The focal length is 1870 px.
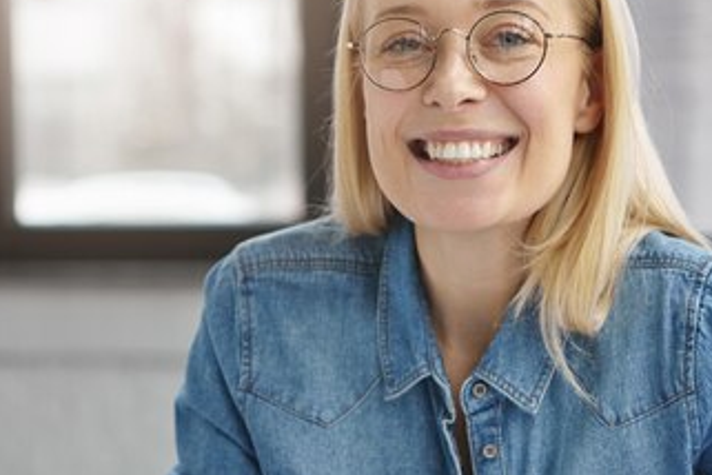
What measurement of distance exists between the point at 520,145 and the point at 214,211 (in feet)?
7.65

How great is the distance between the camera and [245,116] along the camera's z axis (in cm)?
384

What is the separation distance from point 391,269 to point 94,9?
2400 mm

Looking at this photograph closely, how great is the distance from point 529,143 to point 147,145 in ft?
7.98

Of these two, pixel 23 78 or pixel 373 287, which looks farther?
pixel 23 78

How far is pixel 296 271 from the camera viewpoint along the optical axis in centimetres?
166

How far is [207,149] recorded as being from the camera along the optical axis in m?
3.86

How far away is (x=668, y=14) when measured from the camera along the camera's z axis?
3.52m

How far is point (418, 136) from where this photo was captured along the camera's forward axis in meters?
1.54

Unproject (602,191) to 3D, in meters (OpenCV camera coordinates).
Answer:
(0.21, -0.04, 1.57)

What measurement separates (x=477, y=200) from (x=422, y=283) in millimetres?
141

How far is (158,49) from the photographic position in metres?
3.89

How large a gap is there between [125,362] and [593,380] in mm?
2329

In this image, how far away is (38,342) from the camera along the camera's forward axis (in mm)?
3816

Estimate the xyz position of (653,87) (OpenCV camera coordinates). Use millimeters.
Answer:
(567, -286, 3556)

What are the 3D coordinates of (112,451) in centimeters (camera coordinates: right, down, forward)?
(-49, 43, 377)

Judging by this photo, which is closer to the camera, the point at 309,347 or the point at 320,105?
the point at 309,347

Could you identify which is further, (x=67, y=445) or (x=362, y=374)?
(x=67, y=445)

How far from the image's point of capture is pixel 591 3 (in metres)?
1.58

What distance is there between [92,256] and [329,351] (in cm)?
227

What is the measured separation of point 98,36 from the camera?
3907 mm
